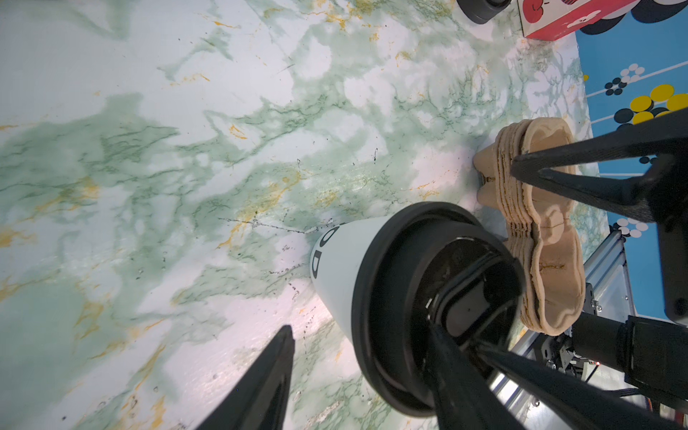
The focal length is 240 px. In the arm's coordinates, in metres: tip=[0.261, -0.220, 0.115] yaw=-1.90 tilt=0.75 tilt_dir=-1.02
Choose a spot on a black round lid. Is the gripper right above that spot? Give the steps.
Black round lid: pixel (409, 297)
Where the gripper would land: (355, 338)
Offset right in the image ≈ 0.013 m
Offset up in the image ≈ 0.017 m
Image right, in the arm's axes = (cos(yaw), sin(yaw)) = (cos(-1.90), sin(-1.90)) = (-0.323, -0.946)
Image up, in the arm's axes = (-sin(yaw), cos(yaw)) = (0.946, -0.323)
Move = offset right × image right + offset up × image up = 0.013 × (-0.323, -0.946) + 0.017 × (0.946, -0.323) = (0.012, -0.018) m
Target = tip + move = (0.261, -0.220) + (0.012, -0.018) = (0.273, -0.238) m
Length of the move = √(0.012² + (-0.018)²) = 0.022 m
Lined up (within 0.02 m)? 0.022 ≥ 0.02, so no
